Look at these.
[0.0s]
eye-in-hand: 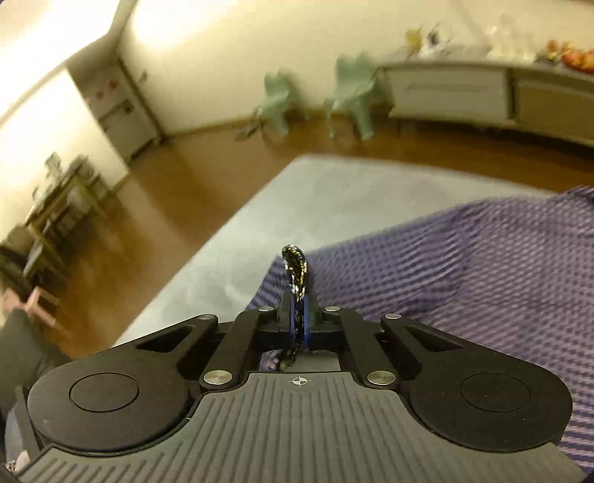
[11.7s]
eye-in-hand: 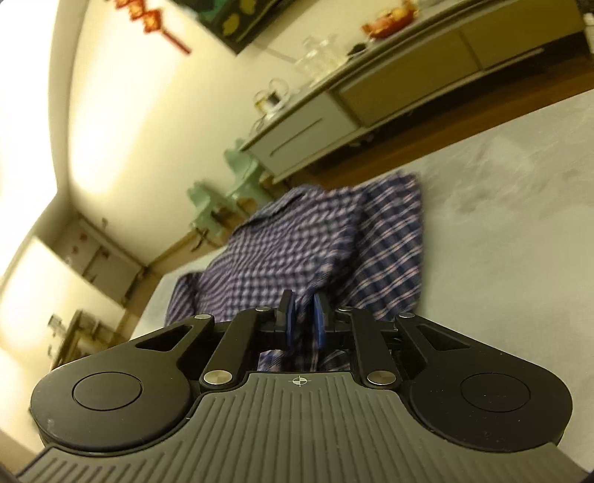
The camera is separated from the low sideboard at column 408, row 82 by 86 centimeters.
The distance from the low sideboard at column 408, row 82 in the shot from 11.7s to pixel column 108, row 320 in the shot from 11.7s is 466 centimeters.
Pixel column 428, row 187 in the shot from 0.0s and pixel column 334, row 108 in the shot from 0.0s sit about 132 centimeters from each other.
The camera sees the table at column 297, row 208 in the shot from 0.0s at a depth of 48 centimeters.
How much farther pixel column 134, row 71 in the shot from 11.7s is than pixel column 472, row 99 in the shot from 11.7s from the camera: 66 centimeters.
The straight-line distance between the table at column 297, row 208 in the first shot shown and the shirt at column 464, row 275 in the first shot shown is 30 centimeters.
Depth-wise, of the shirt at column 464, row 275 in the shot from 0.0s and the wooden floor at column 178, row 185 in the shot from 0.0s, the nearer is the shirt.
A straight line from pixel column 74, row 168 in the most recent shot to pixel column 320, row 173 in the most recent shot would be 386 centimeters long.
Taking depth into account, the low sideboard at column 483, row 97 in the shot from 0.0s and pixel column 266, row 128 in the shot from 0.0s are 187 centimeters apart.
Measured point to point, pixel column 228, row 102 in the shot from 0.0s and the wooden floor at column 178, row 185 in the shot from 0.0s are 107 centimeters apart.
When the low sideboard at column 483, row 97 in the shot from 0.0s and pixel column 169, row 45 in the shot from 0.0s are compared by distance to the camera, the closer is the low sideboard at column 483, row 97 in the shot from 0.0s.
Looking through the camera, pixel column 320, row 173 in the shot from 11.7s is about 159 centimeters away.
